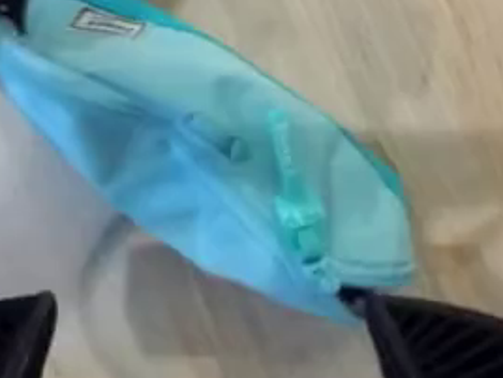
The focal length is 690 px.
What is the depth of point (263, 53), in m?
0.354
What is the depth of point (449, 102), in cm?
34.7
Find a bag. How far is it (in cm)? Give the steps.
Location: (207, 151)
Edge pixels: (24, 29), (401, 284)
Span in pixels = sqrt((401 - 24)**2 + (284 - 29)**2) = 455 px
True span ~ 19.6 cm
Depth = focal length * true span / span in pixels = 690 * 19.6 / 455 = 29.7 cm
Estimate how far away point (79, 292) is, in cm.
38.7
